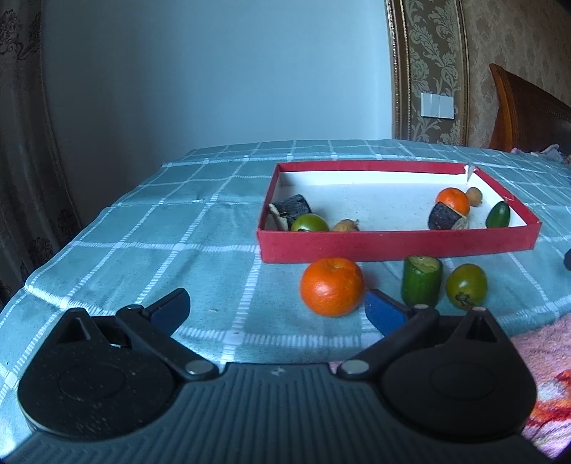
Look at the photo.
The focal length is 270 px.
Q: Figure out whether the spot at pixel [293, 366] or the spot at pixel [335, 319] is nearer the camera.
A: the spot at pixel [293, 366]
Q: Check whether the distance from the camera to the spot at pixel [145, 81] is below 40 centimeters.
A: no
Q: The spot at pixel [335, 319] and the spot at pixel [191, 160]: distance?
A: approximately 50.6 centimeters
